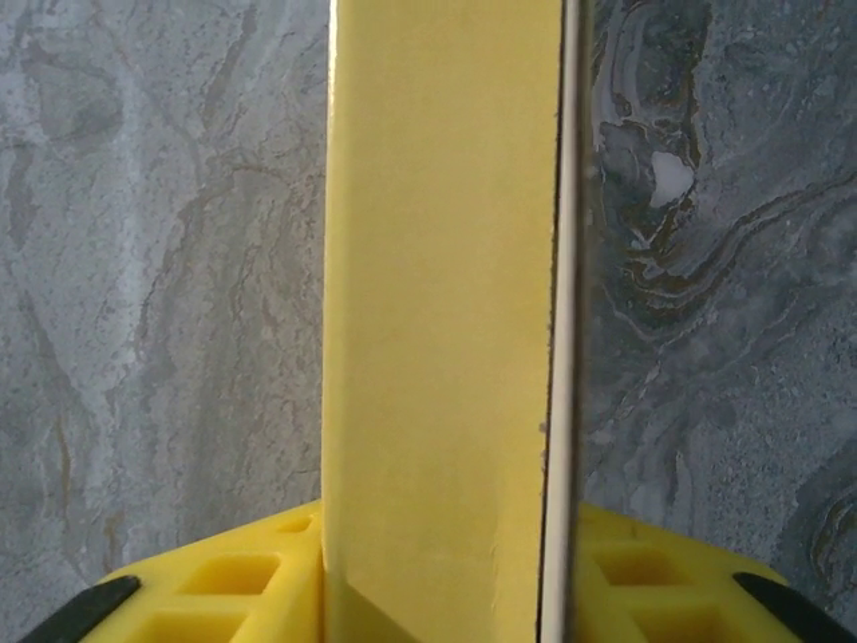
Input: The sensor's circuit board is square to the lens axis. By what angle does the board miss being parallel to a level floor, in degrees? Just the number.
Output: 6
